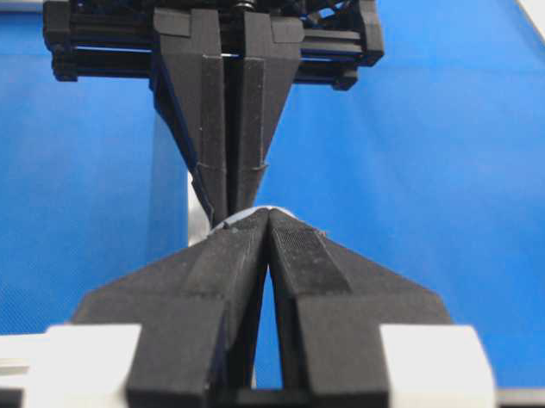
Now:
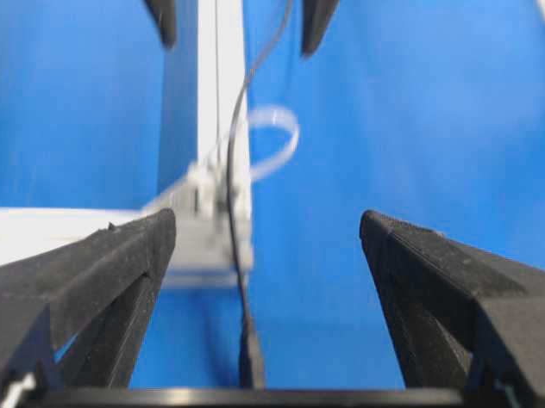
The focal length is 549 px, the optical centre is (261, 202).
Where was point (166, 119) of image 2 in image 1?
[156, 207]
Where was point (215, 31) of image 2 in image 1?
hidden
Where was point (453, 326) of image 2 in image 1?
on the gripper
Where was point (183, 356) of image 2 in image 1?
out of view
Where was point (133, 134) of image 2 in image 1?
[117, 227]
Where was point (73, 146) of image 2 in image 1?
[49, 245]
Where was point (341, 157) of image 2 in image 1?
[356, 239]
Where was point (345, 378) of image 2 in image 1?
out of view
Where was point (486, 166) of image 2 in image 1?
[523, 238]
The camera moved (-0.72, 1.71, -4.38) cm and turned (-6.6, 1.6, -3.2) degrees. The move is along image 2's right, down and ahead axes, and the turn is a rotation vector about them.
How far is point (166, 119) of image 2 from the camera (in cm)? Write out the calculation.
In image 1: (156, 207)
Lens distortion: small
Without the rotation = (156, 207) rotated by (6.6, -1.6, 3.2) degrees = (141, 137)
Parallax in x = 141 - 166 = -25 px
Pixels from centre = 141 - 261 = -120 px
Depth = (focal length * move right - pixels from centre * move ahead) / parallax = (549 * (-0.72) - (-120) * (-4.38)) / (-25) = (-395.28 - 525.6) / (-25) = -920.88 / (-25) = 36.8 cm
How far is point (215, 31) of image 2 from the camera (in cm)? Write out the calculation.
In image 1: hidden, so can't triangulate
Depth ≈ 36.9 cm
